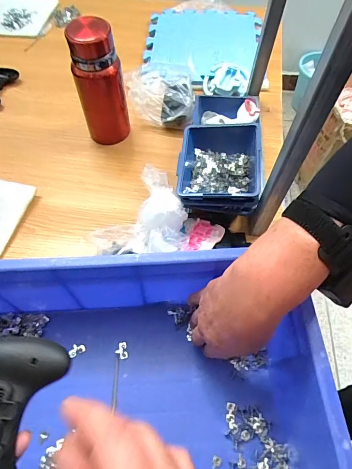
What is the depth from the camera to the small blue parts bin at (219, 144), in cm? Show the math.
Edges: (219, 125), (219, 212)
Real span parallel to the image plane ≈ 14.2 cm
Span in pixels = 212 - 125 = 87 px
Focal length ≈ 330 px
Depth = focal length × real span / span in pixels = 330 × 14.2 / 87 = 53.9 cm
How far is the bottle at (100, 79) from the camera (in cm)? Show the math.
Edges: (82, 16), (117, 143)
Real span parallel to the image plane ≈ 23.9 cm
Span in pixels = √((117 - 82)² + (143 - 16)²) = 132 px
Depth = focal length × real span / span in pixels = 330 × 23.9 / 132 = 59.7 cm
